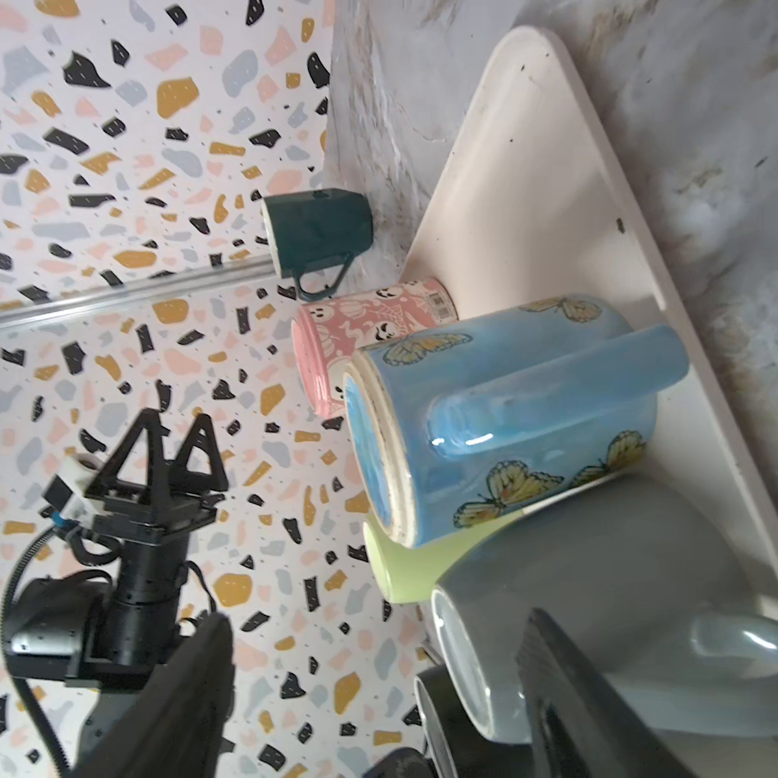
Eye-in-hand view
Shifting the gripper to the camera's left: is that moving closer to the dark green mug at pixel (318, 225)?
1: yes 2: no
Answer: 1
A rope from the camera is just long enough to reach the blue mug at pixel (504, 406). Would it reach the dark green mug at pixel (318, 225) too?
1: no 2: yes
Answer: 1
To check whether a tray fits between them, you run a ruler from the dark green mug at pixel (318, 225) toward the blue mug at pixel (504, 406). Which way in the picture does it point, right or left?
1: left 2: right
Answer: 2
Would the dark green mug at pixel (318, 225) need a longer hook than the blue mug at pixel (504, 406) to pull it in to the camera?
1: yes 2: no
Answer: 1
